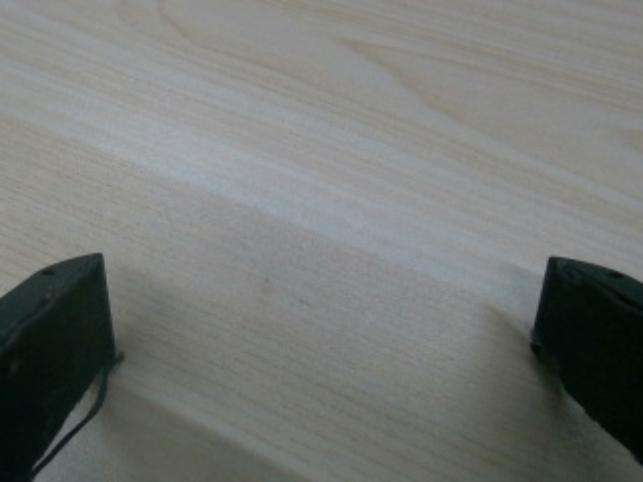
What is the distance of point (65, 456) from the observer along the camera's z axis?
0.276 feet

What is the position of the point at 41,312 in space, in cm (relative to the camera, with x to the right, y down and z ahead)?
(-4.0, 1.0, 5.9)

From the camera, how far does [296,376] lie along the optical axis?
0.314 ft

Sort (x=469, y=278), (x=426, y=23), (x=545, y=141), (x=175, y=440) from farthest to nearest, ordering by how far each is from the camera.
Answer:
(x=426, y=23), (x=545, y=141), (x=469, y=278), (x=175, y=440)

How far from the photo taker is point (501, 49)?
0.148 m

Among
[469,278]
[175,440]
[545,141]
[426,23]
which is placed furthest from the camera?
[426,23]

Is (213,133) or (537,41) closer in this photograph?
(213,133)

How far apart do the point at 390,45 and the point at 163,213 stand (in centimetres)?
9.2

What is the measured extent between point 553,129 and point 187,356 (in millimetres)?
120

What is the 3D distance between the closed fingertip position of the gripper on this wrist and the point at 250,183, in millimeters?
29

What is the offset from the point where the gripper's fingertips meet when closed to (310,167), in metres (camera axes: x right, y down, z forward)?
(-0.002, -0.027, 0.008)

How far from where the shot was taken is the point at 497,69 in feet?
0.471

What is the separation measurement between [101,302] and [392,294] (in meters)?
0.064

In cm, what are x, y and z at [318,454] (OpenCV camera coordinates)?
(-0.1, 4.4, 8.9)

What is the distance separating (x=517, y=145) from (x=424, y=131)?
2.6 centimetres

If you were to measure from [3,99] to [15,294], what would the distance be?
0.094 meters

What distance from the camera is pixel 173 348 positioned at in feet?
0.315

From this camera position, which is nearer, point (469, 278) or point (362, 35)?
point (469, 278)

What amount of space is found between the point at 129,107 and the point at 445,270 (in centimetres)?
10.1

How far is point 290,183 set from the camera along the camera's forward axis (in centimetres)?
11.8

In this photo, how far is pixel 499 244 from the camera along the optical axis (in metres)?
0.115

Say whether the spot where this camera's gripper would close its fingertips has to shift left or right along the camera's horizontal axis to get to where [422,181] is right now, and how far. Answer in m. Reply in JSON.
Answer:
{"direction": "right", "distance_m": 0.029}

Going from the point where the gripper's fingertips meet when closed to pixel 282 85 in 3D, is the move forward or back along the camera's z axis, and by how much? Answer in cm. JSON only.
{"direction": "forward", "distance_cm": 2.1}

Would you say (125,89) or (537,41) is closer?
(125,89)

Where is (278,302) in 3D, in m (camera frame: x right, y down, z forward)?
(-0.010, 0.014, 0.103)

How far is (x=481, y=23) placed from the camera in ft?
0.503

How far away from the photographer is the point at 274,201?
115 mm
